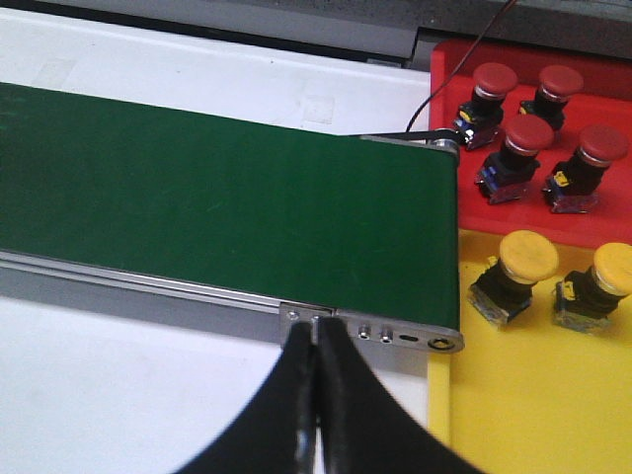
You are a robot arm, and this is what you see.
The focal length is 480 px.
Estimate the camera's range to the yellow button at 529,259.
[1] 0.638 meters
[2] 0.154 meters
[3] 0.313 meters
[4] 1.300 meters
3
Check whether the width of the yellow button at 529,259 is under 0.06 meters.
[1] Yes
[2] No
1
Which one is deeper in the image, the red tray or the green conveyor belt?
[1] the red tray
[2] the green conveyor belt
1
